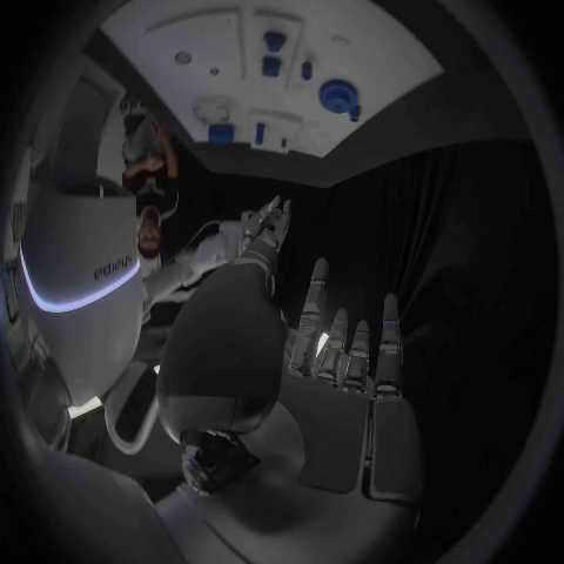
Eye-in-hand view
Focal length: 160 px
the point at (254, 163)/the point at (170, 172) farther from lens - The point at (170, 172).
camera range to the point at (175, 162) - 33.5 in.
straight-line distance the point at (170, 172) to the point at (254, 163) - 33.3 in.
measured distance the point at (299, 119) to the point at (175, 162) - 42.4 in.
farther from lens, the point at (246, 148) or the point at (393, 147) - The point at (246, 148).
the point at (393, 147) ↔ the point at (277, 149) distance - 11.9 in.
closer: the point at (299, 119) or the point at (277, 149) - The point at (299, 119).
